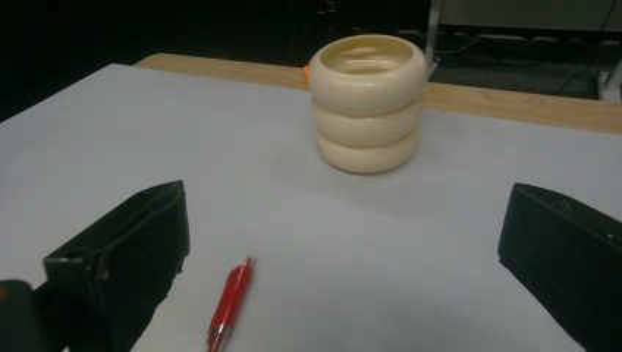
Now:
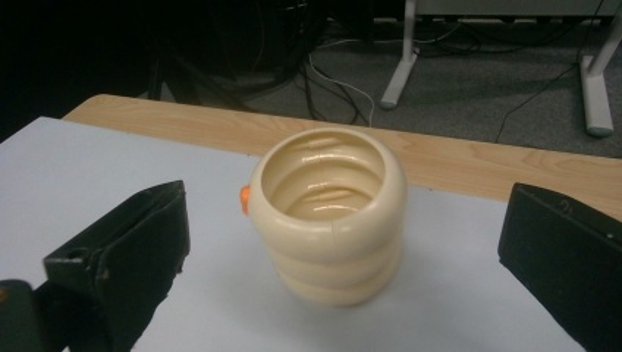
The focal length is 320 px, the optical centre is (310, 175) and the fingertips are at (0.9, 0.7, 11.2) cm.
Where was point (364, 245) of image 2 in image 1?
[393, 101]
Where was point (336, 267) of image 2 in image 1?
[371, 120]
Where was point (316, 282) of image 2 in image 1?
[352, 142]
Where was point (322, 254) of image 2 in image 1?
[362, 105]
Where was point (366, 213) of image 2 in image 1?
[392, 78]
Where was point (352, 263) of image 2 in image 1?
[383, 117]
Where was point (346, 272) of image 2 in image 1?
[378, 126]
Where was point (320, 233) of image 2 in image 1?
[363, 87]
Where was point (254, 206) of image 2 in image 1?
[314, 73]
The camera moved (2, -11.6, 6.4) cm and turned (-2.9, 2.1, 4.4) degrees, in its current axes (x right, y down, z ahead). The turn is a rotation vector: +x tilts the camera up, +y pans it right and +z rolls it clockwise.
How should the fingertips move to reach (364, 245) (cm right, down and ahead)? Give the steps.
In image 1: (393, 101)
Lens distortion: small
With the camera's turn undone = (393, 101) rotated by (2.9, -2.1, -4.4) degrees = (375, 79)
Parallax in y = 79 − 245 = -166 px
Pixels from centre = 79 − 175 = -96 px
Depth = (focal length × move down − pixels from centre × move ahead) / parallax = (320 × (-11.6) − (-96) × 6.4) / (-166) = (-3712 − (-614.4)) / (-166) = -3097.6 / (-166) = 18.7 cm
Right of the camera = (x − centre x) × depth / focal length = (364 − 310) × 18.7 / 320 = 3.2 cm
Down from the camera = (y − centre y) × depth / focal length = (245 − 175) × 18.7 / 320 = 4.1 cm
From the fingertips = (right, down, depth) − fingertips = (3.2, 4.1, 18.7) − (0.9, 0.7, 11.2) = (2.3, 3.4, 7.5) cm
Between the fingers? no
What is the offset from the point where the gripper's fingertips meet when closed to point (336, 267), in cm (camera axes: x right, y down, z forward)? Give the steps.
In image 1: (371, 120)
Lens distortion: small
With the camera's turn undone = (371, 120) rotated by (2.9, -2.1, -4.4) degrees = (354, 99)
Parallax in y = 99 − 267 = -168 px
Pixels from centre = 99 − 175 = -76 px
Depth = (focal length × move down − pixels from centre × move ahead) / parallax = (320 × (-11.6) − (-76) × 6.4) / (-168) = (-3712 − (-486.4)) / (-168) = -3225.6 / (-168) = 19.2 cm
Right of the camera = (x − centre x) × depth / focal length = (336 − 310) × 19.2 / 320 = 1.6 cm
Down from the camera = (y − centre y) × depth / focal length = (267 − 175) × 19.2 / 320 = 5.5 cm
From the fingertips = (right, down, depth) − fingertips = (1.6, 5.5, 19.2) − (0.9, 0.7, 11.2) = (0.7, 4.8, 8.0) cm
Between the fingers? no
